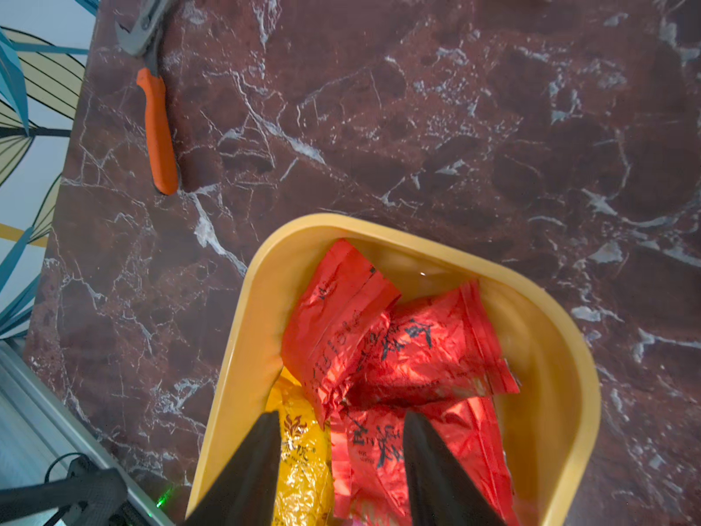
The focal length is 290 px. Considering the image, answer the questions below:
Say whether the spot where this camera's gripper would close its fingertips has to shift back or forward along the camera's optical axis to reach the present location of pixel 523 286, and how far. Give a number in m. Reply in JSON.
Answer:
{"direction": "forward", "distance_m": 0.021}

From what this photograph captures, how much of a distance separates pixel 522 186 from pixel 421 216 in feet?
0.193

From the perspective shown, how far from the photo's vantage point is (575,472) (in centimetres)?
11.3

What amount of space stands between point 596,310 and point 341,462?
0.162m

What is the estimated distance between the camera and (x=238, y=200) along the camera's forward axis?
24.2cm

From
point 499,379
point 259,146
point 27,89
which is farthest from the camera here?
point 27,89

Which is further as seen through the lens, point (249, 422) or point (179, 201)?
point (179, 201)

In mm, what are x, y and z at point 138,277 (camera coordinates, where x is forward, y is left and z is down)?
(284, 210, 13)

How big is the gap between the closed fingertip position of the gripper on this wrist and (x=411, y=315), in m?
0.079

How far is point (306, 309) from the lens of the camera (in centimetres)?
17.8

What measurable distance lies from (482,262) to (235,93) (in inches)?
9.16

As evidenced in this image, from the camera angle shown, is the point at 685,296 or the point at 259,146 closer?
the point at 685,296

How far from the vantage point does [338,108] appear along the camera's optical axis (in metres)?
0.212

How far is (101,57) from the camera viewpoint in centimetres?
29.7

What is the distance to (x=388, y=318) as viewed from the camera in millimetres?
156

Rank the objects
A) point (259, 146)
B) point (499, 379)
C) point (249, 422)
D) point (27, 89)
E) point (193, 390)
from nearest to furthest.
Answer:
point (499, 379), point (249, 422), point (259, 146), point (193, 390), point (27, 89)

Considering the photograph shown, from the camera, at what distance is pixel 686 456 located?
0.154m

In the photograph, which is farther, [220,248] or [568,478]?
[220,248]

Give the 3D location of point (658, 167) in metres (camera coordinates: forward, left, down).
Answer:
(0.155, -0.156, -0.045)

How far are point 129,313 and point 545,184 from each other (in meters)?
0.365

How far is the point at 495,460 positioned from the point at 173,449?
28.2cm

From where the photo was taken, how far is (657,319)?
0.157 metres

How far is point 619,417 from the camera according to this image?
0.534ft

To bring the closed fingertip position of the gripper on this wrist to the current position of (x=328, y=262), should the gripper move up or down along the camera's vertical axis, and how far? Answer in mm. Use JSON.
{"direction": "up", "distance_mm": 50}

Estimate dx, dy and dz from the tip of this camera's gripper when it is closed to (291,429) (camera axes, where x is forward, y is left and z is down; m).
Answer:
(0.097, 0.036, 0.052)

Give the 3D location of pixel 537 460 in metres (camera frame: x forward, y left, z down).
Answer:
(0.131, -0.080, 0.079)

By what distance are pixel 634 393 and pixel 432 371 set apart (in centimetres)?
10.6
